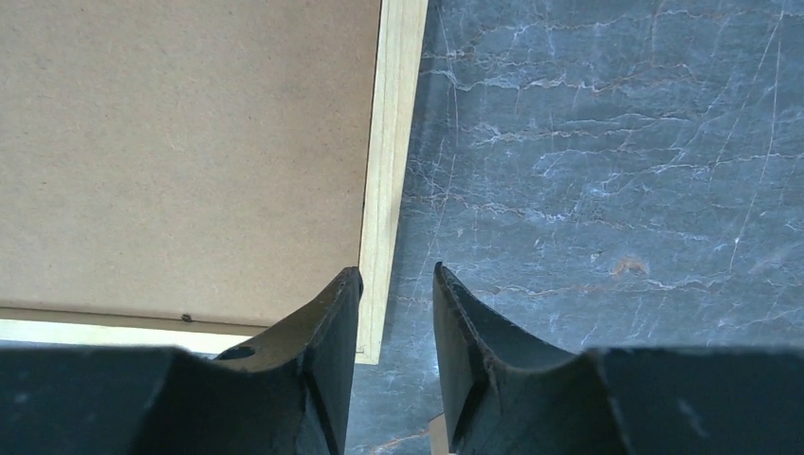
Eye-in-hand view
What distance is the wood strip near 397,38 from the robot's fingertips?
8.5 centimeters

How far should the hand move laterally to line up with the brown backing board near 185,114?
Left: 8.3 centimeters

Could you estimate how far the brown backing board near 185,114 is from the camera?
16.1 centimeters

